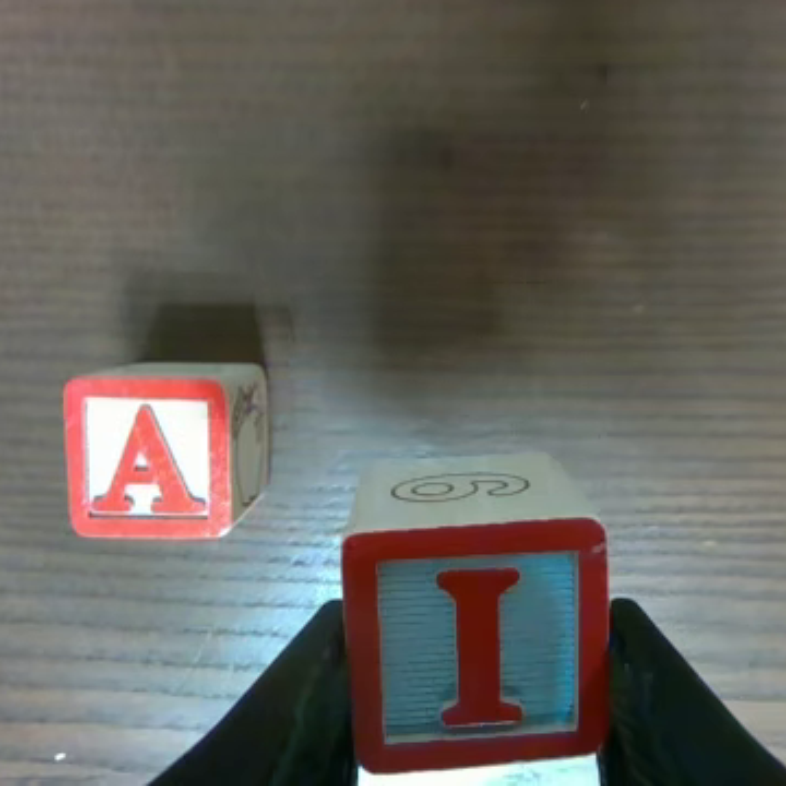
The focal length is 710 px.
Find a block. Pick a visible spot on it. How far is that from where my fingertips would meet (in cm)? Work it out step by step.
Where the fingertips would meet: at (459, 644), depth ≈ 9.5 cm
Block: at (472, 564), depth ≈ 7.7 cm
Ahead = object depth - fingertip depth = 7.7 - 9.5 = -1.8 cm
Right of the fingertips ≈ 0.2 cm
Down from the fingertips ≈ -1.5 cm
Distance = √(ahead² + right² + down²) = √((-1.8)² + 0.2² + (-1.5)²) = 2.4 cm
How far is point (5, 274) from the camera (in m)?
0.15
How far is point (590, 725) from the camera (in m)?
0.08
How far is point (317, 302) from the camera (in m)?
0.15
